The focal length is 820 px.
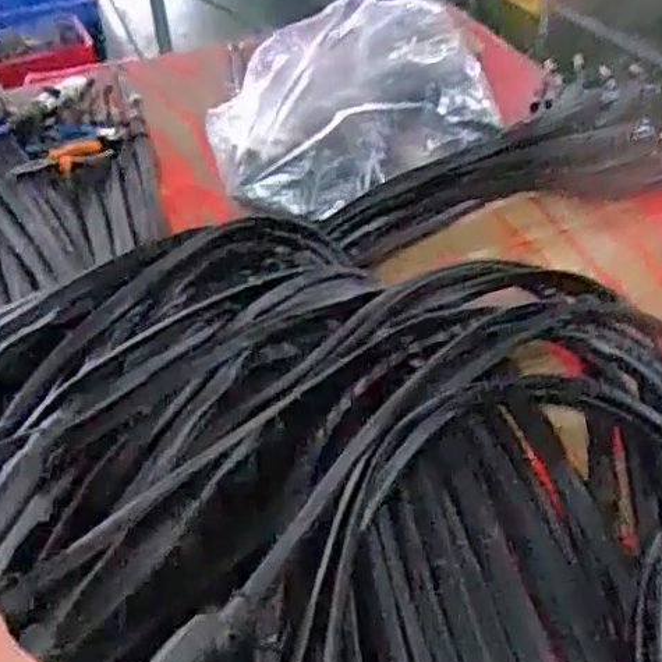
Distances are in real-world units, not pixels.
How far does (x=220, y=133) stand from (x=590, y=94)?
1.858 ft

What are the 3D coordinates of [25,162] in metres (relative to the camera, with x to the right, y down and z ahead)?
(-0.438, -0.242, 1.175)

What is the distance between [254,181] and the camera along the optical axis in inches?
44.17

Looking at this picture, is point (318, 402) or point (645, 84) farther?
point (645, 84)

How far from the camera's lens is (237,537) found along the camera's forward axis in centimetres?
67.3

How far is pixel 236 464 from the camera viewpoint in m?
0.728

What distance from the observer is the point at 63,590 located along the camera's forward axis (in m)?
0.609

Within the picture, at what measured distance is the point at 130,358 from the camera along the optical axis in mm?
782

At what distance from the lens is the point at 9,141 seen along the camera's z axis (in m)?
1.193

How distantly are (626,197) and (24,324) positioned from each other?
0.785 m

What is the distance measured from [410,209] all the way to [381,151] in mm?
95

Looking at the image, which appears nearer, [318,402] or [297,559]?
[297,559]

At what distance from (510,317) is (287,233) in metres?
0.272

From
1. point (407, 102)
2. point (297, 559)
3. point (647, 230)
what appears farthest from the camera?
point (407, 102)

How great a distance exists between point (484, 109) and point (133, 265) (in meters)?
0.582

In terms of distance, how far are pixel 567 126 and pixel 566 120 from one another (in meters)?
0.022

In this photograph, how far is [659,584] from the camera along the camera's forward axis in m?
0.665

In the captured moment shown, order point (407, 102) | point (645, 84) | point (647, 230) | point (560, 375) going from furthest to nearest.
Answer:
1. point (645, 84)
2. point (407, 102)
3. point (647, 230)
4. point (560, 375)

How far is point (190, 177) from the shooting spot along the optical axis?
4.129ft

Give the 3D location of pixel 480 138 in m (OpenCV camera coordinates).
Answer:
(0.210, -0.272, 1.165)

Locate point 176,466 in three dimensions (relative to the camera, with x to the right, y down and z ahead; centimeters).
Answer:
(-13.4, 11.7, 71.0)

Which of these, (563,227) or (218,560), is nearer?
(218,560)

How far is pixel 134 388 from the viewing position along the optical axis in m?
0.763
